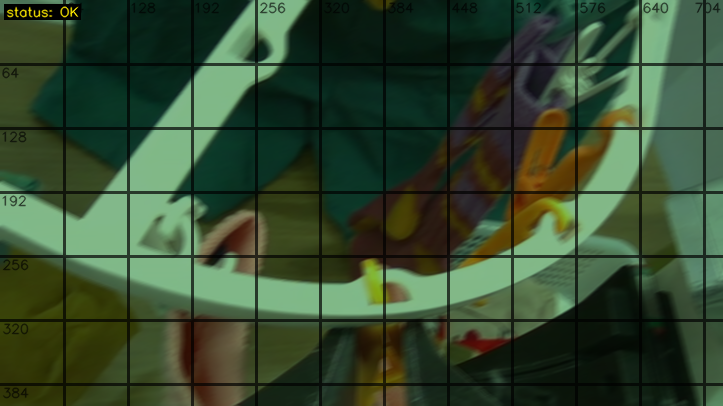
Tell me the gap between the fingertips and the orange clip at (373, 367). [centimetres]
1.2 cm.
